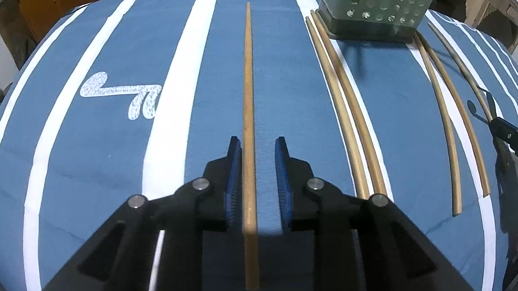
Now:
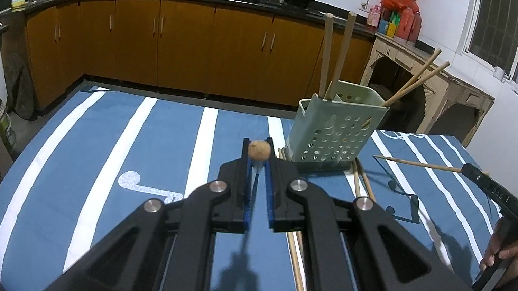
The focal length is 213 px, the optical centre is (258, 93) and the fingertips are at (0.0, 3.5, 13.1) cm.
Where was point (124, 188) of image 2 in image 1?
[85, 97]
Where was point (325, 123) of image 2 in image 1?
out of view
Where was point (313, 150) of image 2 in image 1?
out of view
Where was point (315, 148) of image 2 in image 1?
out of view
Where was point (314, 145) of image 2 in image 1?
out of view
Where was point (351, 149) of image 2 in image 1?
[414, 7]
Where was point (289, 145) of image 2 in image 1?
out of view
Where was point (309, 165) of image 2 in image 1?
[359, 27]
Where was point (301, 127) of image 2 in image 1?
out of view
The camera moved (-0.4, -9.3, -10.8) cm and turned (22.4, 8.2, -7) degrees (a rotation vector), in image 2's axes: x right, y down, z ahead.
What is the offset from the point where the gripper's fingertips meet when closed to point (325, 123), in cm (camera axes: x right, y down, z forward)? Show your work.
Same point in image 1: out of view, so can't triangulate
Depth ≈ 28.1 cm
Right of the camera ≈ 9.3 cm
Down from the camera ≈ 4.2 cm
From the fingertips = (right, down, depth) − fingertips = (9.3, 4.2, 28.1) − (0.0, 3.5, 13.1) = (9.3, 0.7, 15.0) cm
Between the fingers? no
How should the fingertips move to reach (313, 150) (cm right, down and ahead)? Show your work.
Same point in image 1: out of view, so can't triangulate
Depth ≈ 31.1 cm
Right of the camera ≈ 8.5 cm
Down from the camera ≈ 8.8 cm
From the fingertips = (right, down, depth) − fingertips = (8.5, 8.8, 31.1) − (0.0, 3.5, 13.1) = (8.5, 5.3, 18.0) cm
Between the fingers? no
